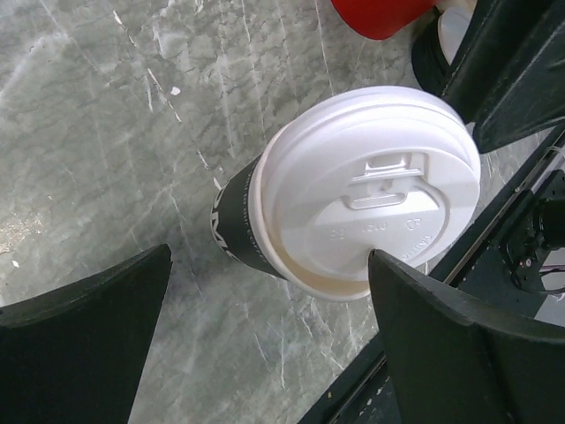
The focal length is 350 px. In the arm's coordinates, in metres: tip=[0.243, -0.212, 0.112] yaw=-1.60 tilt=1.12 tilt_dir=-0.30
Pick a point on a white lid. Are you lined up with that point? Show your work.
White lid: at (375, 168)
Where the gripper would land if lowered vertically: (267, 255)
Offset right in the picture ≈ 0.016 m
Offset up in the picture ≈ 0.029 m
Picture right, in the arm's axes = (cos(yaw), sin(yaw)) = (cos(-1.60), sin(-1.60)) = (-0.029, -1.000)
Picture up, in the arm's axes = (-sin(yaw), cos(yaw)) = (1.000, -0.029)
Move = offset right × picture right + offset up × picture up = 0.016 × (-0.029, -1.000) + 0.029 × (1.000, -0.029) = (0.029, -0.017) m
Target = tip + move = (0.243, -0.212) + (0.029, -0.017) = (0.272, -0.229) m
Length of the move = √(0.029² + (-0.017)²) = 0.034 m
Lined up (within 0.02 m)? 0.034 ≥ 0.02, so no
